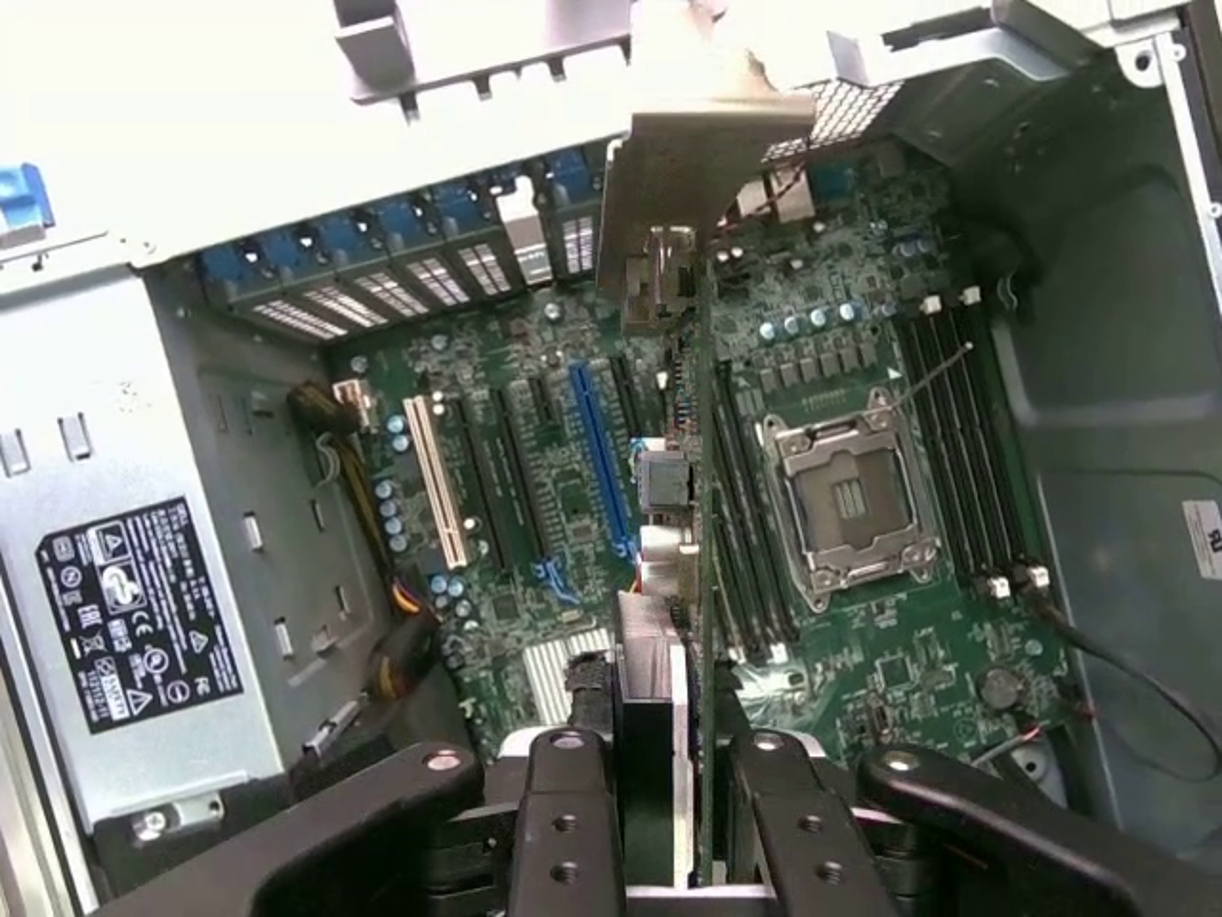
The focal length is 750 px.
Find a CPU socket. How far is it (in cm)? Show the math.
Position in the image: (846, 482)
Opposite edges: (831, 421), (870, 579)
Size in the image = √((870 - 831)² + (579 - 421)²) = 163 px
Real size ≈ 8.2 cm
Depth = focal length × real size / size in the image = 750 × 8.2 / 163 = 37.7 cm
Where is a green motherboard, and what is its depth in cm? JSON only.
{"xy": [842, 323], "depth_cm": 37.8}
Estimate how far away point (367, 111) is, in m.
0.39
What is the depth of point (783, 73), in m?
0.23
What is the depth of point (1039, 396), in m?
0.36
